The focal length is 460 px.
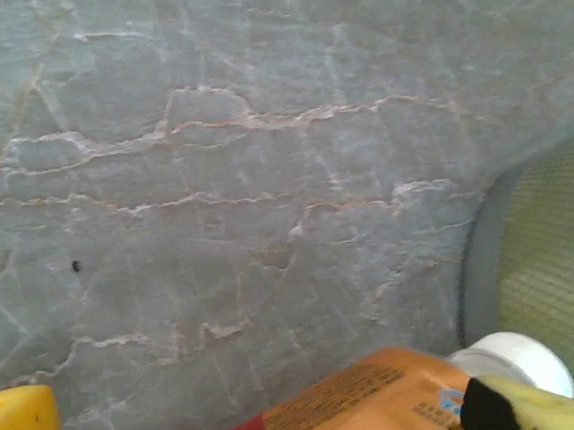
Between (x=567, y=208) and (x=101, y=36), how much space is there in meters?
0.17

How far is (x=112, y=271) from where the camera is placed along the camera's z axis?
0.402 feet

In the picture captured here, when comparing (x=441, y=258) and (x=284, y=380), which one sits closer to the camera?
(x=284, y=380)

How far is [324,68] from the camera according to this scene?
0.618ft

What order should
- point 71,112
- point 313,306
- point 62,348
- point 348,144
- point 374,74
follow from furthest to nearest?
point 374,74
point 348,144
point 313,306
point 71,112
point 62,348

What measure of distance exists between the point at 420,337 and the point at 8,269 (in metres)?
0.14

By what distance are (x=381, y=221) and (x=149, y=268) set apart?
0.297ft

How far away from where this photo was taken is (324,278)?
15.6 cm

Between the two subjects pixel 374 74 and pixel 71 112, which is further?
pixel 374 74

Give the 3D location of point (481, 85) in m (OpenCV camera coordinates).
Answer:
(0.096, -0.064, 0.239)

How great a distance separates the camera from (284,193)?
0.16 m

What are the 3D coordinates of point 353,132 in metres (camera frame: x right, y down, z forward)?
(0.026, -0.032, 0.185)

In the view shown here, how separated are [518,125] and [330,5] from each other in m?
0.12

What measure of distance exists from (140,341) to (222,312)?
25mm

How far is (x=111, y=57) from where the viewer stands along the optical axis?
143 mm

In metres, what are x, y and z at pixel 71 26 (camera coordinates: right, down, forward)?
(-0.067, -0.059, 0.140)

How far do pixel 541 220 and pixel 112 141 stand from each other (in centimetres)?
15.1

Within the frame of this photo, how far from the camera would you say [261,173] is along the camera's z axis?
15.7cm

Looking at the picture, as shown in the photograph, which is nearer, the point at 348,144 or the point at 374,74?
the point at 348,144

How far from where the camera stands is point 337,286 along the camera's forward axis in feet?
0.52

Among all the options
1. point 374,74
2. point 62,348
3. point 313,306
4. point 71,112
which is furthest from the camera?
point 374,74

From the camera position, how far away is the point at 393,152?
0.19m

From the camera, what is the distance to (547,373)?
12.8 centimetres
